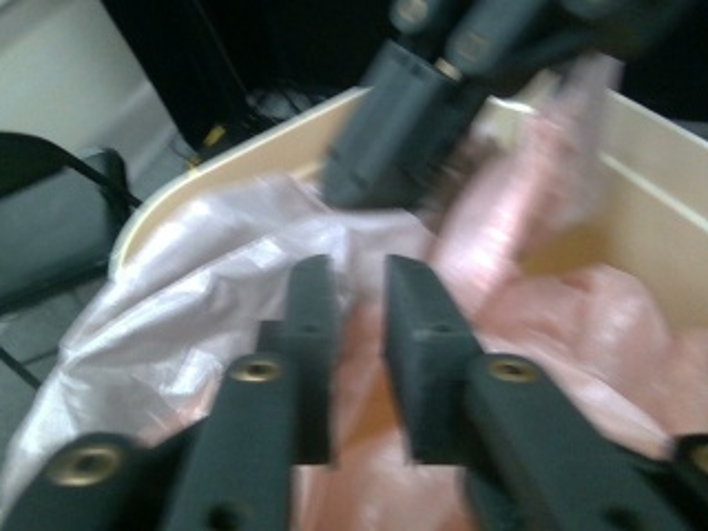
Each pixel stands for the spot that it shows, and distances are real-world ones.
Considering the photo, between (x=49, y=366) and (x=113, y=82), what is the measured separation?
0.99m

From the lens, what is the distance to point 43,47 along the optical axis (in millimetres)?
1364

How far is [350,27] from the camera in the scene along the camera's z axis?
54.10 inches

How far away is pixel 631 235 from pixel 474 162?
8.1 centimetres

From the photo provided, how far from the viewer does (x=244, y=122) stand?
163.6cm

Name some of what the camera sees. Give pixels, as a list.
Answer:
- bag [209, 275]

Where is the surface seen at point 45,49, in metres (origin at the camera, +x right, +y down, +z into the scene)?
(-0.936, -0.655, 1.370)

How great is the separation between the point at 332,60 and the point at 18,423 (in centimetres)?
140.4

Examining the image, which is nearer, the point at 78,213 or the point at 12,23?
the point at 78,213

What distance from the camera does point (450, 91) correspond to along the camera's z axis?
0.10 metres

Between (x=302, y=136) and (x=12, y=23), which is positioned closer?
(x=302, y=136)

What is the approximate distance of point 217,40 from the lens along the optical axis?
4.460 feet

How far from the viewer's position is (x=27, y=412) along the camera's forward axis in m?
1.22

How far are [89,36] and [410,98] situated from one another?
5.885ft

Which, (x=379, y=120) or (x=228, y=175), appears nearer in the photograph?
(x=379, y=120)

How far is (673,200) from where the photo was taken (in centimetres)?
15.9

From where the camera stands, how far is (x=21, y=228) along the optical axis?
100.9 cm

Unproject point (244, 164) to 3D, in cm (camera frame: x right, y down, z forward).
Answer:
(-4.2, -3.9, 18.1)
